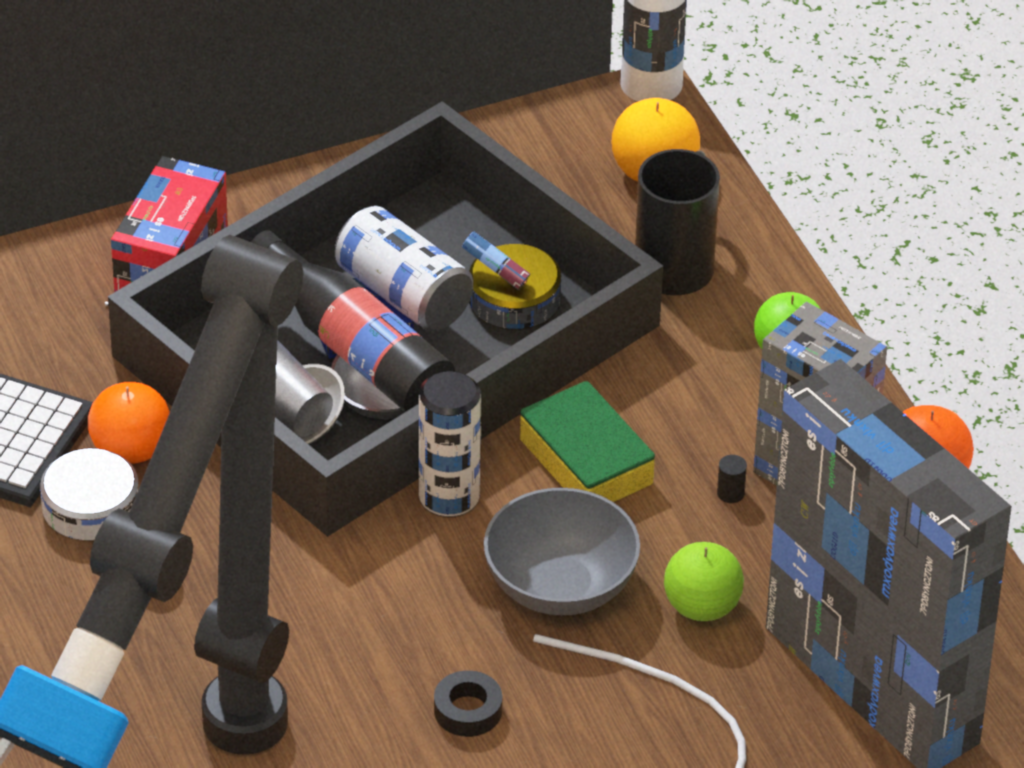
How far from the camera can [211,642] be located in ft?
12.010

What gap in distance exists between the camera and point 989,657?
3.673m

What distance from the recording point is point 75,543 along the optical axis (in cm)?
390.0

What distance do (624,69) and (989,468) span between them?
0.937 metres

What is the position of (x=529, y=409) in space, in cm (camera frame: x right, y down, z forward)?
(1.5, 2.3, 397.2)

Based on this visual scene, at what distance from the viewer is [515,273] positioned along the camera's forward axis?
13.343 feet

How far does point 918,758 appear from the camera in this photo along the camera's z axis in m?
3.722

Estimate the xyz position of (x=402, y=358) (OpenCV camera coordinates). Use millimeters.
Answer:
(-96, -22, 3938)

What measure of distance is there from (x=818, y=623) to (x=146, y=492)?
65.5 centimetres

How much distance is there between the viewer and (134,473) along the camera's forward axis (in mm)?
3915

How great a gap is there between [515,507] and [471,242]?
30.6 centimetres

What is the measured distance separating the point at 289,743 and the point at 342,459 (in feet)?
0.890

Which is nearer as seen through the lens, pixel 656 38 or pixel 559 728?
pixel 559 728

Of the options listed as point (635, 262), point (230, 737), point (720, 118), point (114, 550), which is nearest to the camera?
point (114, 550)

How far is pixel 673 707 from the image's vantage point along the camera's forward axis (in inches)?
148.65

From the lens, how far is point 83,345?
4.075m

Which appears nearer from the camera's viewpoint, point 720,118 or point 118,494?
point 118,494

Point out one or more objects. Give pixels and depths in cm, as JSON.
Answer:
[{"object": "cylinder", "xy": [731, 478], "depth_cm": 392.3}, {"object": "mug", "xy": [679, 217], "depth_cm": 406.4}]
